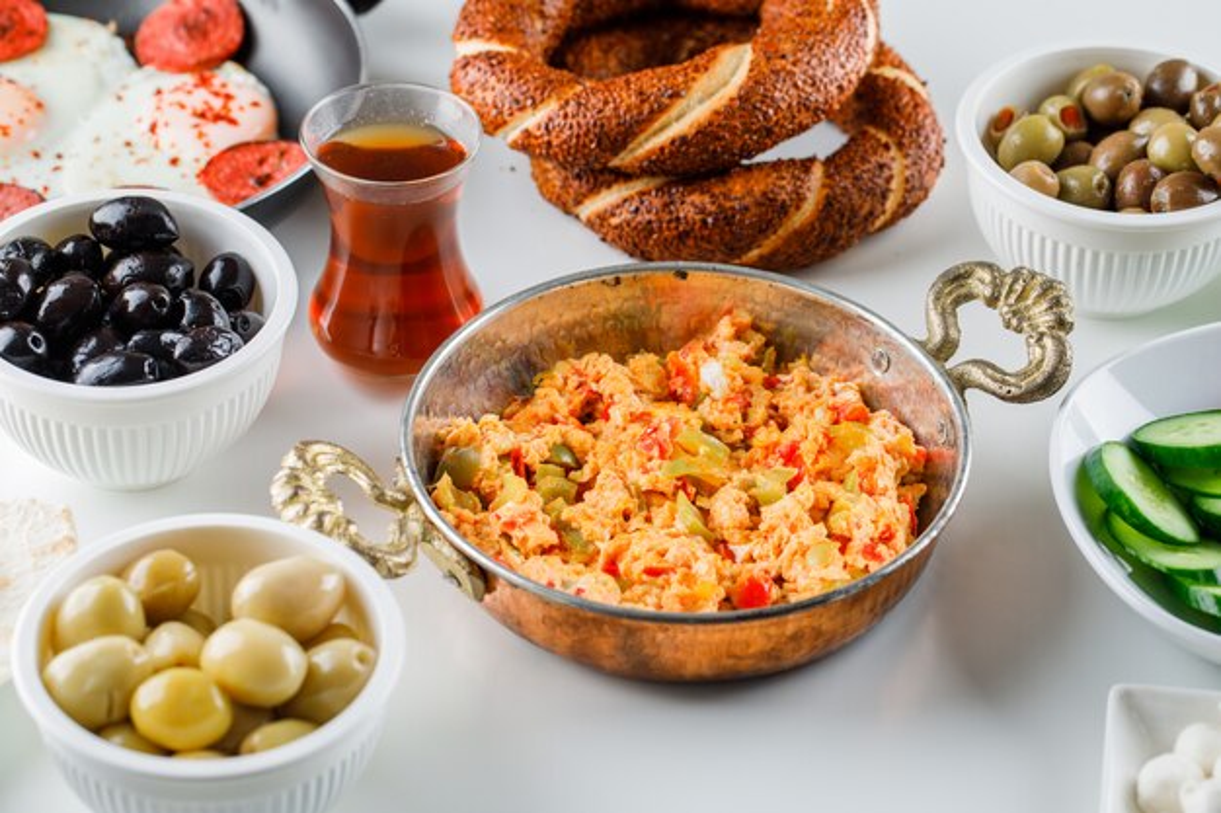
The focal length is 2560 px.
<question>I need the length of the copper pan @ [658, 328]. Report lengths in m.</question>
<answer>approximately 0.231 m</answer>
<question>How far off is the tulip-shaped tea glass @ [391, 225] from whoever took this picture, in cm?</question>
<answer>approximately 77.4 cm</answer>
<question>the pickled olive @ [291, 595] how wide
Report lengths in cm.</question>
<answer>approximately 2.0 cm</answer>
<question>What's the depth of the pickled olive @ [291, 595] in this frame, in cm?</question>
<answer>approximately 63.7 cm</answer>
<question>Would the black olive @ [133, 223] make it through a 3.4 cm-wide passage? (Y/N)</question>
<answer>Y</answer>
